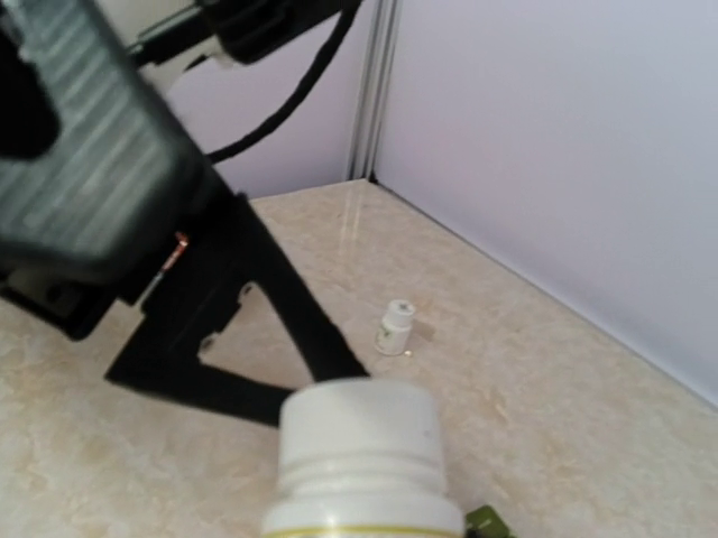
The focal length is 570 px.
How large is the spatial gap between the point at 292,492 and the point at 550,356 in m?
0.56

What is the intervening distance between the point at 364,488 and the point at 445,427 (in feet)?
1.41

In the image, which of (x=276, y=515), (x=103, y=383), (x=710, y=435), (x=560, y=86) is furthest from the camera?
(x=560, y=86)

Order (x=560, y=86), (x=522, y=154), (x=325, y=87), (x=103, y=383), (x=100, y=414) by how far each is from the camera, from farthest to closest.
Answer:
1. (x=325, y=87)
2. (x=522, y=154)
3. (x=560, y=86)
4. (x=103, y=383)
5. (x=100, y=414)

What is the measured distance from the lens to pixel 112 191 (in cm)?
5.1

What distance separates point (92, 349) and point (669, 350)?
2.045ft

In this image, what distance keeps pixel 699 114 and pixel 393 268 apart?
387 millimetres

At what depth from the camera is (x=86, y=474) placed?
386 mm

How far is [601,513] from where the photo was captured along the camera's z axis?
42.4 cm

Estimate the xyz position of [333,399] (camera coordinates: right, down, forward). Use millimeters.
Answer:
(-3, 20, 88)

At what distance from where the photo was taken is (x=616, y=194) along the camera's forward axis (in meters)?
0.63

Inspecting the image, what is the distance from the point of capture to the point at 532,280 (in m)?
0.75

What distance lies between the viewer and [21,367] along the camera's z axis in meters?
0.46

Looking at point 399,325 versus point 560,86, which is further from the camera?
point 560,86

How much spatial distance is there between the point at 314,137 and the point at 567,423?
1.880 ft

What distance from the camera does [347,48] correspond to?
2.725ft

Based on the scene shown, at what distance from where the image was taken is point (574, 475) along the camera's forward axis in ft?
1.50

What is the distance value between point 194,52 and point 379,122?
791 millimetres

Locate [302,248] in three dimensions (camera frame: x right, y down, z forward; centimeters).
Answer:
(-6.3, -2.6, 70.3)

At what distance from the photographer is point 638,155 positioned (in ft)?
1.96

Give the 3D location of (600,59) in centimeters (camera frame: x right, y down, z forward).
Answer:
(28.2, -24.0, 60.2)

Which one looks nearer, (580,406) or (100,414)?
(100,414)
